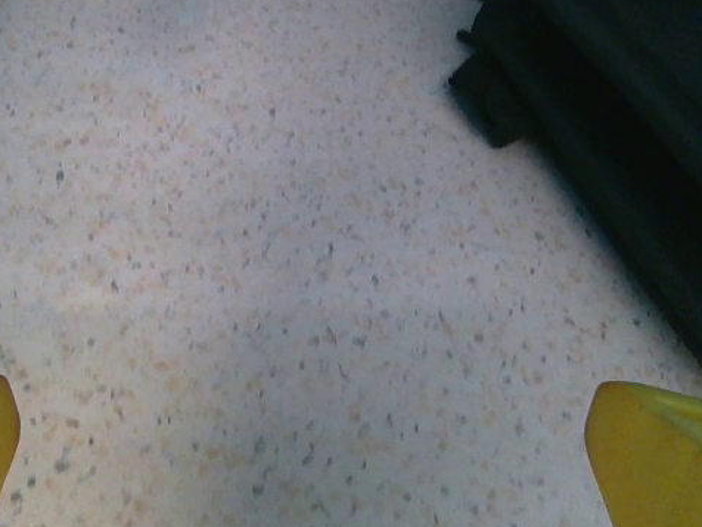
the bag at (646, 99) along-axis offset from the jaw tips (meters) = 0.13
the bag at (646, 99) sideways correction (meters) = right by 0.12
